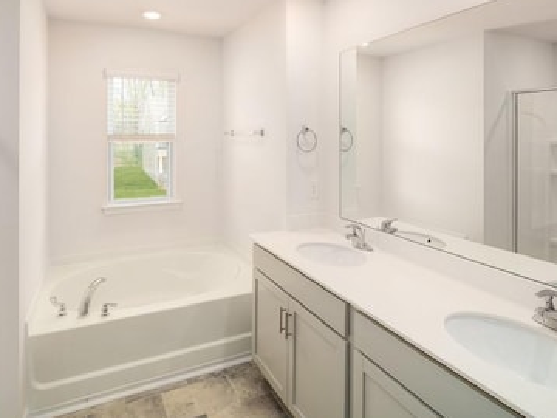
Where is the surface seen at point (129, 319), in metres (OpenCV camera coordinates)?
(-0.94, 0.69, 2.32)

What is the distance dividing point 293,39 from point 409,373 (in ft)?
7.11

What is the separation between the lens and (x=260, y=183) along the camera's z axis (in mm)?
2987

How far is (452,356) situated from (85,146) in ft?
10.4

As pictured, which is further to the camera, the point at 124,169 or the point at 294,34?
the point at 124,169

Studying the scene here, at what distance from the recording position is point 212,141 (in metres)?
3.70

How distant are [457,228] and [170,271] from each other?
98.0 inches

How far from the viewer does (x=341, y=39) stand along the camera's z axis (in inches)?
99.9

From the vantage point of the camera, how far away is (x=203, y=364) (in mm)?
2547

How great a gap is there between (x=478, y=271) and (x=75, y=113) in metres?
3.17

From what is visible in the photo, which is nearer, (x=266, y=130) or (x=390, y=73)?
(x=390, y=73)

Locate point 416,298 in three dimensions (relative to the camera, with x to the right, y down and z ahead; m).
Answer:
(0.56, 0.36, 1.61)

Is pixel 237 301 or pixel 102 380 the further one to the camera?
pixel 237 301

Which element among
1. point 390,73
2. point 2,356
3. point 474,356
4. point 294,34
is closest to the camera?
point 474,356

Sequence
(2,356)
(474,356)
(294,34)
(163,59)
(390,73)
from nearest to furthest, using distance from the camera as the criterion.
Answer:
1. (474,356)
2. (2,356)
3. (390,73)
4. (294,34)
5. (163,59)

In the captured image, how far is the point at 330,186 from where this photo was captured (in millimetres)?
2732

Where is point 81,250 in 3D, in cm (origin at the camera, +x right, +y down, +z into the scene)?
(-177, 36, 326)

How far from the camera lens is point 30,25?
2.08 m

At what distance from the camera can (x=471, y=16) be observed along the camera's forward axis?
68.8 inches

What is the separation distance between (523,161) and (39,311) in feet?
9.06

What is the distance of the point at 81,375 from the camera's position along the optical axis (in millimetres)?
2203

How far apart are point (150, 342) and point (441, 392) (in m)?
1.81

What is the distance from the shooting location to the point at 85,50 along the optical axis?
309 cm
